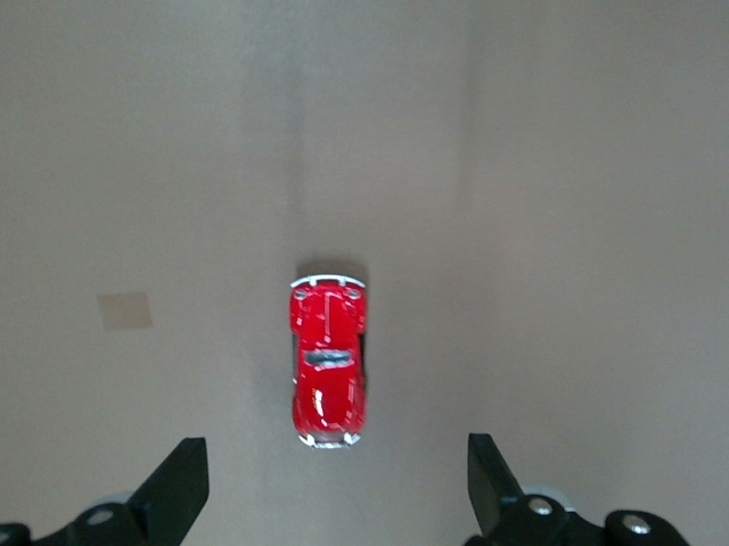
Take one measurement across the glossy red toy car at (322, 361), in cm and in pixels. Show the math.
True size ≈ 4.0 cm
Opposite edges: (294, 361), (362, 361)
Size in pixels = 362 - 294 = 68 px
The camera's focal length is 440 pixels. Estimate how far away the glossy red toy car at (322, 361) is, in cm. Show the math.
Distance = focal length · true size / size in pixels = 440 · 4.0 / 68 = 25.9 cm
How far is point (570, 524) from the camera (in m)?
0.10
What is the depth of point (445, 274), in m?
0.28
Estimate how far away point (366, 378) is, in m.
0.29
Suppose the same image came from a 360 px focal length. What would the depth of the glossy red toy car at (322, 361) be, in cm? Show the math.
Distance = focal length · true size / size in pixels = 360 · 4.0 / 68 = 21.2 cm
